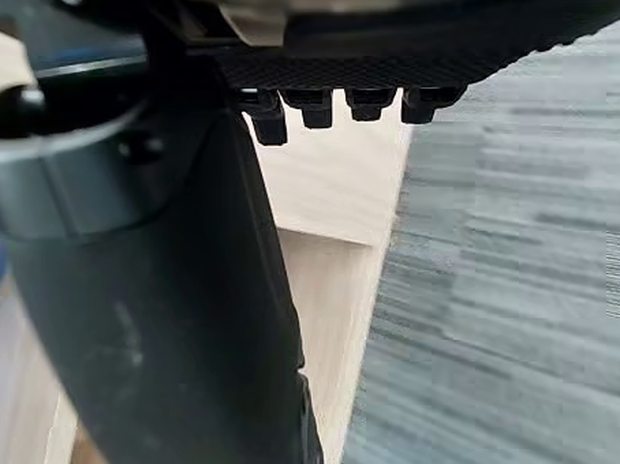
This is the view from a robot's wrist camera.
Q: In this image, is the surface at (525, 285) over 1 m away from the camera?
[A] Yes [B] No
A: [B]
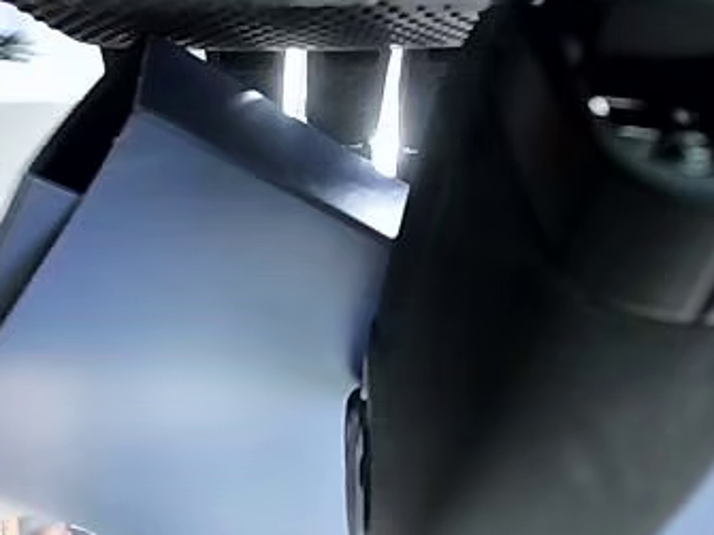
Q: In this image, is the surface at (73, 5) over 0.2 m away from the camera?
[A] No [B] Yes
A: [A]
